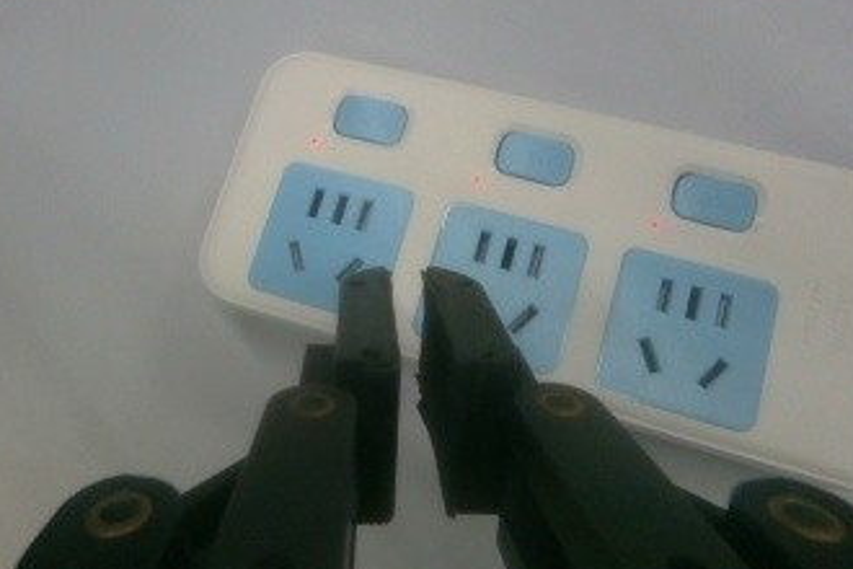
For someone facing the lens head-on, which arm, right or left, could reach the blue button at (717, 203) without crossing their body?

Left.

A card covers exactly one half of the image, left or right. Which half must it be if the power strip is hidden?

Right.

